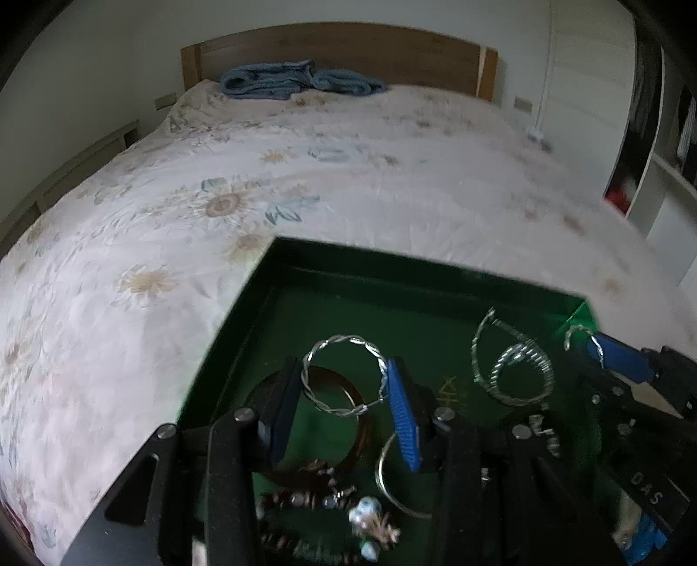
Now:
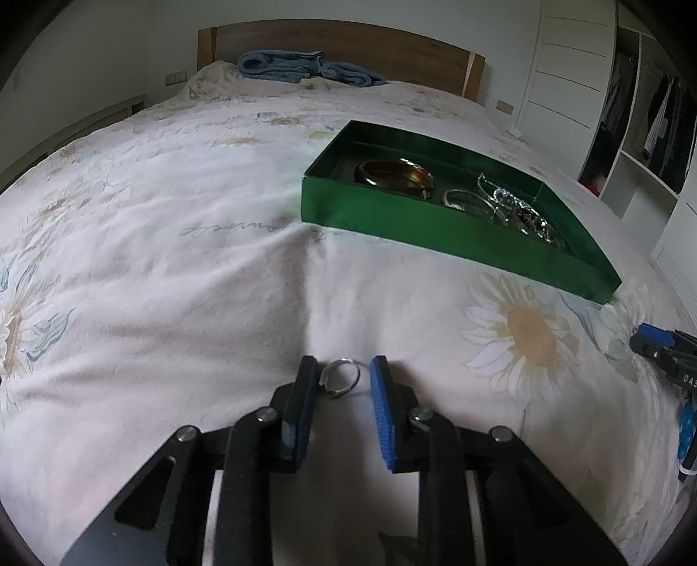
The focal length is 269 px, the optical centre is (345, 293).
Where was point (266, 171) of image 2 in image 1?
[148, 387]
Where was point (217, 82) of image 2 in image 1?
[200, 108]
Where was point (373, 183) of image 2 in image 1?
hidden
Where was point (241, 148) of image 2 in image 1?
[141, 302]
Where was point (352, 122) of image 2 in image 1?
[273, 242]
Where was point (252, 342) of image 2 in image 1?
out of view
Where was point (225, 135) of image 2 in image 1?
[143, 252]
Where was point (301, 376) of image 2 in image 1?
on the gripper
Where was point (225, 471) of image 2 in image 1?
on the gripper
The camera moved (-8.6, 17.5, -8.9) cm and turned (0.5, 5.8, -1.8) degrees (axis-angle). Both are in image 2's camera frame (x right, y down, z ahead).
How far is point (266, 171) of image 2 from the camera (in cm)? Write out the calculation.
In image 1: (148, 387)
Lens distortion: too large to triangulate
Depth by eye ≈ 21.9 cm
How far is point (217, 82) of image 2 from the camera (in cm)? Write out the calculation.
In image 1: (200, 108)
Lens distortion: too large to triangulate
Depth by eye ≈ 86.8 cm
